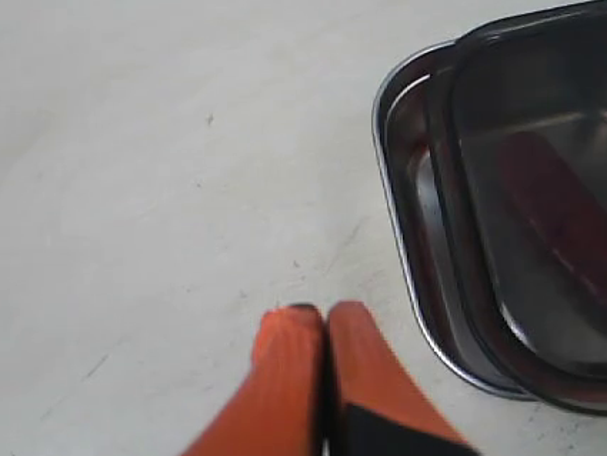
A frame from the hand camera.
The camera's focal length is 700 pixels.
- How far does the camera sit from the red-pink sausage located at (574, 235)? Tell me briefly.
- Its depth is about 30.3 cm.
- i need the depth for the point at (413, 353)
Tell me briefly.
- 30.6 cm or so.
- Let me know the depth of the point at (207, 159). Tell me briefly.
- About 36.0 cm from the camera.
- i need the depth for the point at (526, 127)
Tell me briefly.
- Close to 33.2 cm.
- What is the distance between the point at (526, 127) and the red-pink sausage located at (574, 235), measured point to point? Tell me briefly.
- About 5.9 cm.
